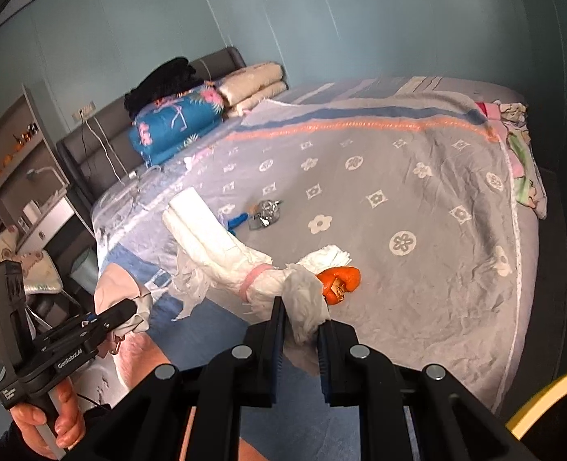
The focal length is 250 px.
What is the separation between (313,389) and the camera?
9.38 inches

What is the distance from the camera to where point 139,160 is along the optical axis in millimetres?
1714

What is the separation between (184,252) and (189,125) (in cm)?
152.3

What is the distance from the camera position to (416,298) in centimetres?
27.6

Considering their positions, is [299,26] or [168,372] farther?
[299,26]

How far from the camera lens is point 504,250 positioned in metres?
0.244

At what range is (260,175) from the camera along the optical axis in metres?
0.694

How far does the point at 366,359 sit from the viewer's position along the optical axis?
2.77 inches

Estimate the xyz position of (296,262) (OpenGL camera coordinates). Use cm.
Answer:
(2.2, -5.2, -40.8)

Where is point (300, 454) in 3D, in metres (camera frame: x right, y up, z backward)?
(0.013, -0.230, -0.180)

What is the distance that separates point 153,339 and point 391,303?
39.3 cm

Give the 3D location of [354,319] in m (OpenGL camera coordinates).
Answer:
(0.088, -0.112, -0.290)

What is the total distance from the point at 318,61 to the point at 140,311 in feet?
6.501

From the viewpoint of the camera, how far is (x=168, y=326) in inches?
15.32

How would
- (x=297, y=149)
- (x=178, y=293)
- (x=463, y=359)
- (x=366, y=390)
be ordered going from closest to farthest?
(x=366, y=390) → (x=178, y=293) → (x=463, y=359) → (x=297, y=149)

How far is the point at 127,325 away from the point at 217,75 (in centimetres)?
241.2

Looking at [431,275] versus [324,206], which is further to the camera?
[324,206]

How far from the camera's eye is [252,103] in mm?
1687

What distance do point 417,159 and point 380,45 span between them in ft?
4.271

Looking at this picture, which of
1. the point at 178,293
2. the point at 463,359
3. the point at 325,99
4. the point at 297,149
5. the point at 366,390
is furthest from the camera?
the point at 325,99

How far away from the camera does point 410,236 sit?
0.351 meters

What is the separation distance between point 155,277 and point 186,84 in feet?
4.804

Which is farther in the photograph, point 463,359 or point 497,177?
point 497,177
